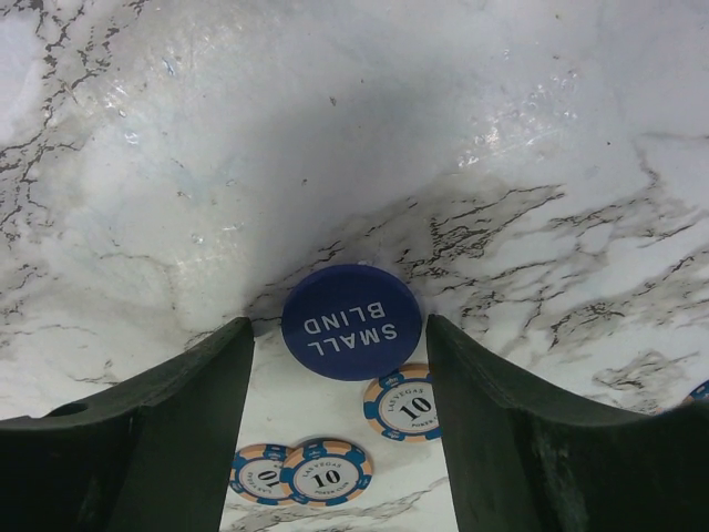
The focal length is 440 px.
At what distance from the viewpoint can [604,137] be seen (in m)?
0.12

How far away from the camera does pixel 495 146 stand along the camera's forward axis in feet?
0.39

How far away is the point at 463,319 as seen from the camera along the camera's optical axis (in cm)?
15.0

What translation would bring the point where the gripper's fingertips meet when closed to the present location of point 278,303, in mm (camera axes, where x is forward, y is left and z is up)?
(-2, 21, 8)

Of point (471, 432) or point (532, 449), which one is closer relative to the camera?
point (532, 449)

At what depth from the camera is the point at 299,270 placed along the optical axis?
5.53 inches

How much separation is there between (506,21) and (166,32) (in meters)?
0.08

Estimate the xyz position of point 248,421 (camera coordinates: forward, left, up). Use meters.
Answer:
(0.177, 0.044, -0.063)

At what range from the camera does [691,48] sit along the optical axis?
0.11m

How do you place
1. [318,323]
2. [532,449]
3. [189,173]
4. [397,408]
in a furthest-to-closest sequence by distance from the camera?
[397,408] > [318,323] > [189,173] > [532,449]

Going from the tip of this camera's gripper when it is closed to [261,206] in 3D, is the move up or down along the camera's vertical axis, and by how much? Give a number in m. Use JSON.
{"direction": "up", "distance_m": 0.038}

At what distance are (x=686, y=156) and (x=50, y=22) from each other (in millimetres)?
171

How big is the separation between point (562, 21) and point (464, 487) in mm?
113

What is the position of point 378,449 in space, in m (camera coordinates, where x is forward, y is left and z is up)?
(0.185, -0.009, -0.077)

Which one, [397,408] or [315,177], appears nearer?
[315,177]

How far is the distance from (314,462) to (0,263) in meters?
0.14

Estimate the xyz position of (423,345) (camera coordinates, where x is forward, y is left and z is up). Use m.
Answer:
(0.156, -0.024, -0.027)

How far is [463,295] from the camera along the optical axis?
144 millimetres

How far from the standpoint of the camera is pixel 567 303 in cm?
14.6

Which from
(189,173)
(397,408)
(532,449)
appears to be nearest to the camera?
(532,449)

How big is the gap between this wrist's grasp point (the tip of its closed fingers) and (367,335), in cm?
1.0

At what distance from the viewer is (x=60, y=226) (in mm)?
134

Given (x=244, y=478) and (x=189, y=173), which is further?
(x=244, y=478)

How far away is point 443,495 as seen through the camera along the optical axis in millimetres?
201

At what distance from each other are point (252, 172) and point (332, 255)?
0.115 ft

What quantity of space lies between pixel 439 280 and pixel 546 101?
0.06 meters

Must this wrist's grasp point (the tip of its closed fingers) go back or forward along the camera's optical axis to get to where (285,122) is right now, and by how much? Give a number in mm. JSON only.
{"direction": "back", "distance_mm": 32}
